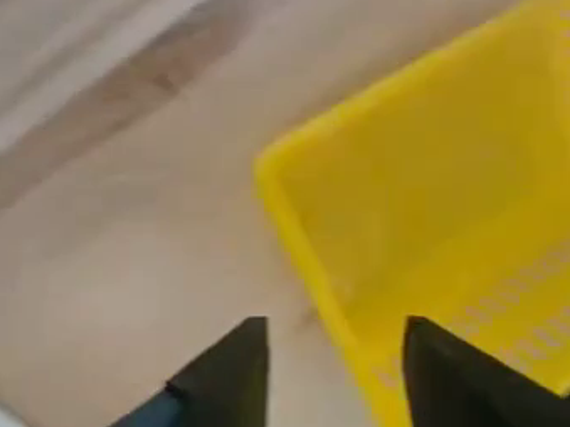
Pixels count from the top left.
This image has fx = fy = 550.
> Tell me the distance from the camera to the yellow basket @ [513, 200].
Approximately 22.5 cm.
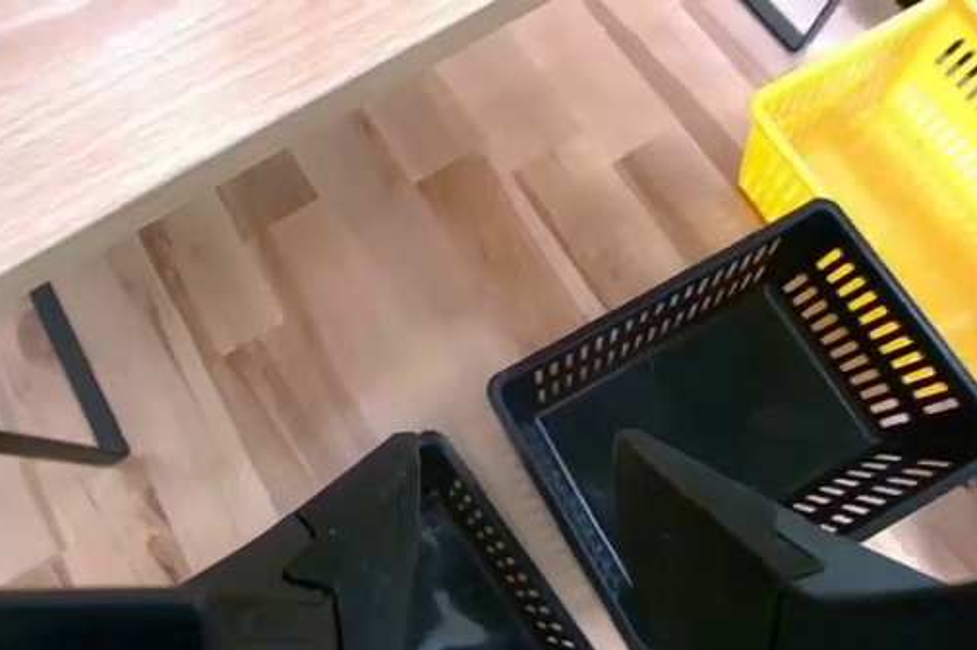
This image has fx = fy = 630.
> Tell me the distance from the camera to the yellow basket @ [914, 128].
Approximately 31.7 cm.
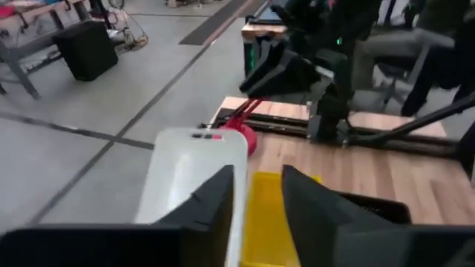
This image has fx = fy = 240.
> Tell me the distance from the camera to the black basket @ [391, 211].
Approximately 36.5 cm.
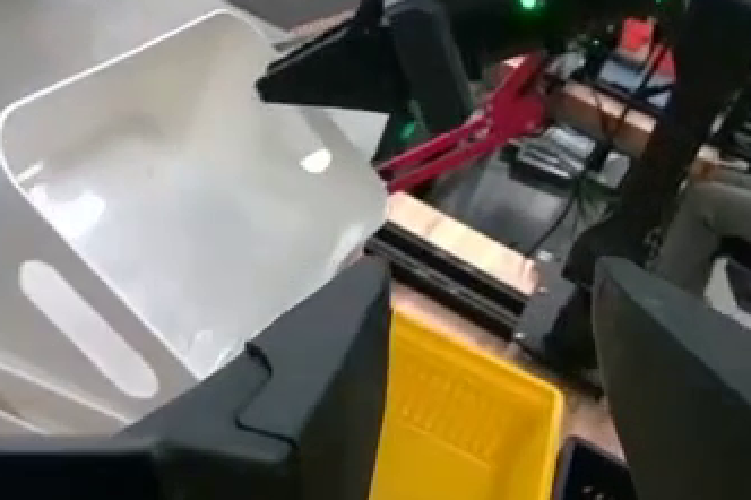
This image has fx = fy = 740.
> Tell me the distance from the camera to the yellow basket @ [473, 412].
Approximately 40.4 cm.
